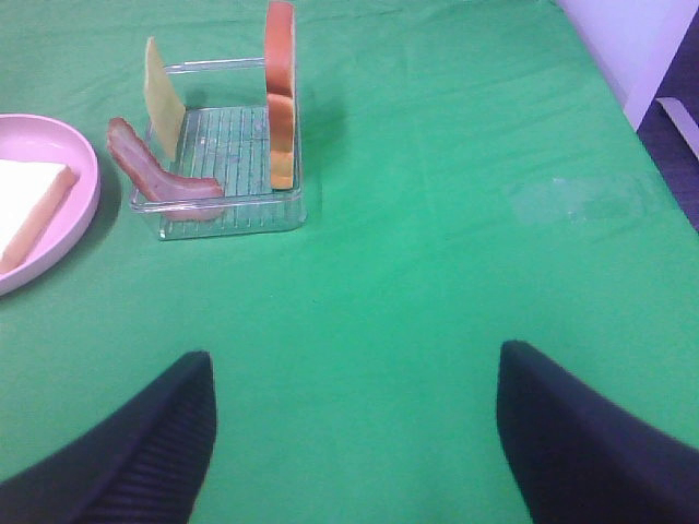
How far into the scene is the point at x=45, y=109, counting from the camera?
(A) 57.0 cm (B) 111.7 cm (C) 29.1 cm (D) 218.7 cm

A

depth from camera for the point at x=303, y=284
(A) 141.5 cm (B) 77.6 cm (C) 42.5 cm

C

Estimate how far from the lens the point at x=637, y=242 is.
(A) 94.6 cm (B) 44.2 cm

B

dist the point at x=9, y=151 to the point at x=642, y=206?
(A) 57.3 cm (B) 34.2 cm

A

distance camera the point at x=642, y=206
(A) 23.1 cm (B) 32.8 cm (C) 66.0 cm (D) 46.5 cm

D

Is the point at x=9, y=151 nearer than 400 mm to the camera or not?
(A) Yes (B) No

B

